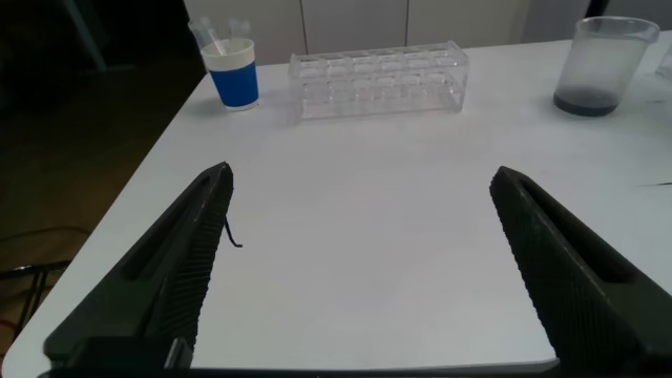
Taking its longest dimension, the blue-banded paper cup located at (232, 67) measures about 4 inches.
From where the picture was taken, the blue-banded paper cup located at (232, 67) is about 19 inches away.
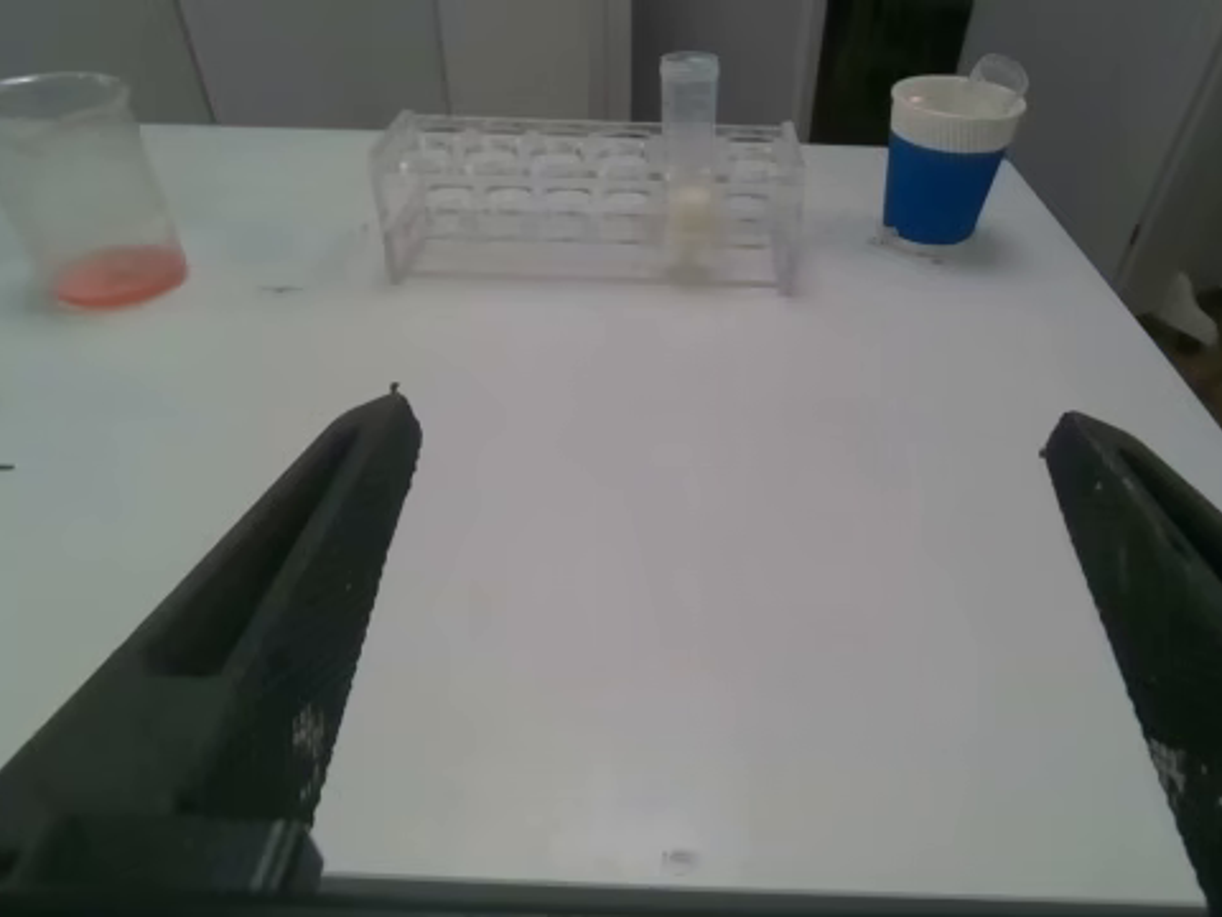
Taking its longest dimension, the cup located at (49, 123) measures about 5 inches.
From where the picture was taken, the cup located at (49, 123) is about 15 inches away.
